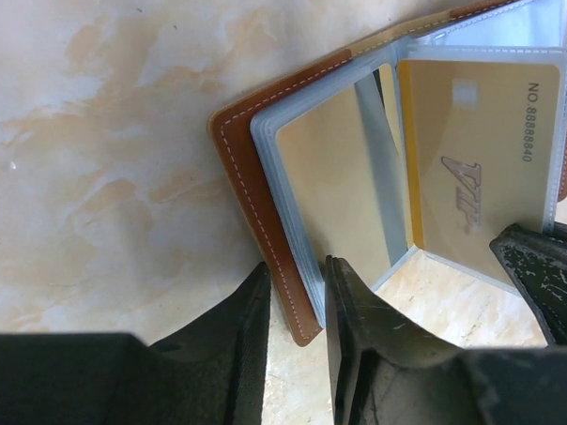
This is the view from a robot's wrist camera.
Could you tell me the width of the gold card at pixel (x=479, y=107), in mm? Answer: Approx. 52 millimeters.
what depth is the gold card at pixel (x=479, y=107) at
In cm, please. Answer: Approx. 12.7 centimeters.
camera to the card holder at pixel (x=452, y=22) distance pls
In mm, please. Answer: Approx. 145 millimeters.
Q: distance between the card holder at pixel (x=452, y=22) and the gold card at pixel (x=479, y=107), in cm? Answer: Approx. 3.9 centimeters.
